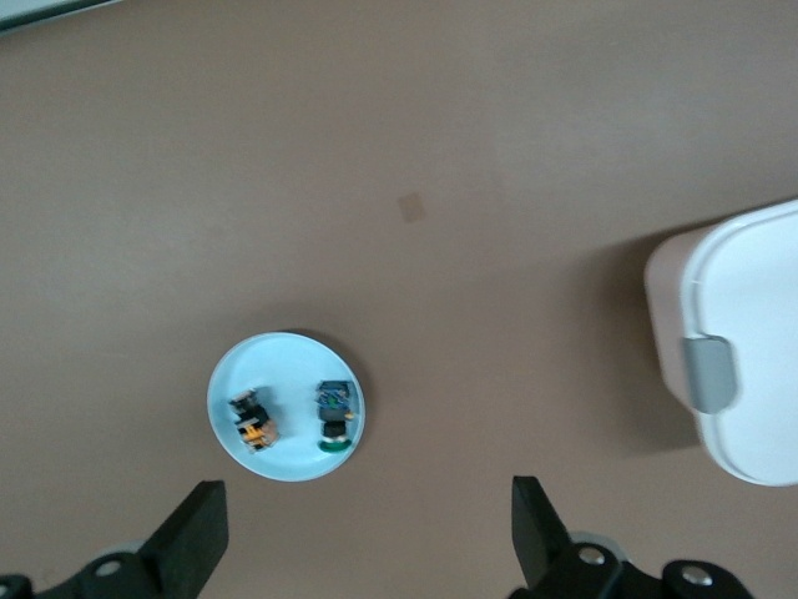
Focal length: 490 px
Which would you need a bigger bag to carry, the blue plate at pixel 283,365 or the grey clip? Answer: the blue plate
Would panning the wrist camera slightly right bring the grey clip nearer the image centre? Answer: yes
Comparing the grey clip with the blue plate at pixel 283,365, is it an error to call the grey clip the smaller one? Answer: no
Would the grey clip be cut away before the middle if you cropped the photo bit by bit from its left side? Answer: no
